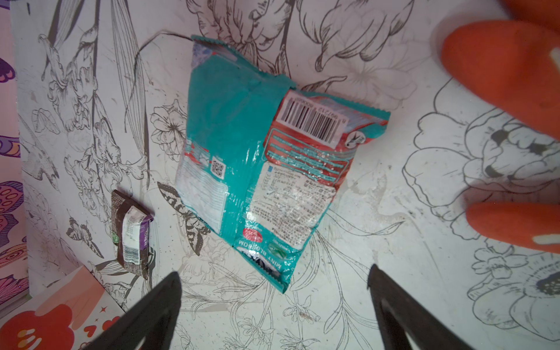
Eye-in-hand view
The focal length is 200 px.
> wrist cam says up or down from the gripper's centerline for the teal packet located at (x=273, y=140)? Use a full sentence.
From the wrist cam's viewpoint, getting the tool on the teal packet located at (x=273, y=140) means going up.
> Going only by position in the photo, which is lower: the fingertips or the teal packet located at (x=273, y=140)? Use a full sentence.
In the photo, the fingertips appear lower than the teal packet located at (x=273, y=140).
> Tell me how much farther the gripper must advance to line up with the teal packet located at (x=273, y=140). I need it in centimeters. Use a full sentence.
The approach-axis offset between the TCP and the teal packet located at (x=273, y=140) is 4.9 centimetres.
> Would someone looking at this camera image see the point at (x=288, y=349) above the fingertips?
No.
